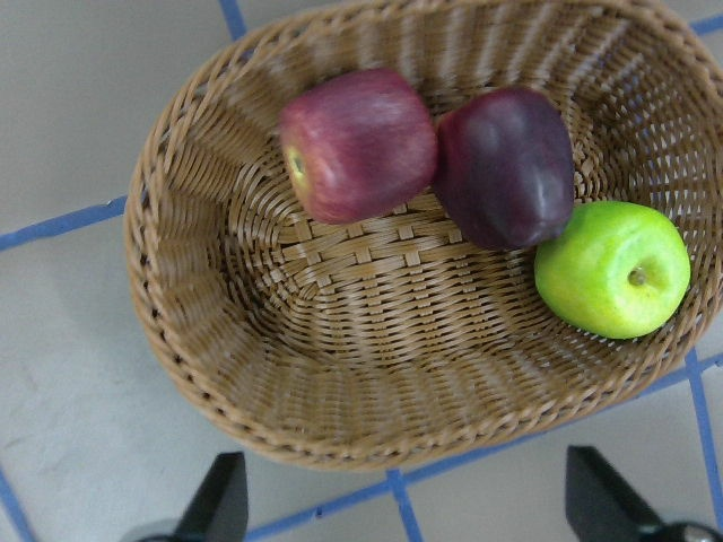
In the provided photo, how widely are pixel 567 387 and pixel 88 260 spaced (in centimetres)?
29.3

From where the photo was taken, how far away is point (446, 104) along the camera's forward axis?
1.043 feet

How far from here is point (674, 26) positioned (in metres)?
0.277

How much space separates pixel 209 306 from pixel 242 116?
104mm

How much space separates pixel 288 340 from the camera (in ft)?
1.073

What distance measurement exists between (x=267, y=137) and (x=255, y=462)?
0.213m

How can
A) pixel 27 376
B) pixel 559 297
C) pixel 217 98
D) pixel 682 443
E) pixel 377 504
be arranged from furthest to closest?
pixel 682 443
pixel 377 504
pixel 27 376
pixel 559 297
pixel 217 98

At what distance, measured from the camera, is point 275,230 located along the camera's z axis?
0.314 metres

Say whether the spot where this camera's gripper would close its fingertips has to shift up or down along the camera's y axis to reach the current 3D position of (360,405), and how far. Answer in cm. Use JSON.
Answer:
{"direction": "down", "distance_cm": 2.2}

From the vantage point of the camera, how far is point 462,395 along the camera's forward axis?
1.027ft

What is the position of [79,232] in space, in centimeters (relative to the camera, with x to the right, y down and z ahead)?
(-17.0, -2.3, 31.3)

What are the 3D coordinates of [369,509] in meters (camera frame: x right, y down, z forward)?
(0.004, 0.169, 0.372)

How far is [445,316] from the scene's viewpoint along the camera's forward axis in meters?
0.337

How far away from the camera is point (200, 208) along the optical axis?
0.282 m

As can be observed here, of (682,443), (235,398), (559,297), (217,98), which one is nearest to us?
(217,98)

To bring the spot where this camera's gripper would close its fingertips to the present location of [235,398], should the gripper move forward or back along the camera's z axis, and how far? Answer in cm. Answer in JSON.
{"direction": "forward", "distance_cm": 11.3}

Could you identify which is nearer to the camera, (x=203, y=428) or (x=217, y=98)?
(x=217, y=98)

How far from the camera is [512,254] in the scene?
1.094ft

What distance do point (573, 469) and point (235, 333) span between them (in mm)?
211

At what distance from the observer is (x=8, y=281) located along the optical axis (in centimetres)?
31.2

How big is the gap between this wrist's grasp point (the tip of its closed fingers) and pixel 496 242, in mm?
146

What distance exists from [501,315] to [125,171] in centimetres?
24.8

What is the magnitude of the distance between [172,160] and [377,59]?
0.393ft

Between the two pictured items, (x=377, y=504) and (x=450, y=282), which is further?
(x=377, y=504)

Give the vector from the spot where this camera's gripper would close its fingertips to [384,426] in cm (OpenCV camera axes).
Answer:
(0.0, 3.0, 13.8)

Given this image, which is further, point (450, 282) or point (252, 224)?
point (450, 282)

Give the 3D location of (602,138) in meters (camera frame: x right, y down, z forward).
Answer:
(0.153, -0.085, 0.336)
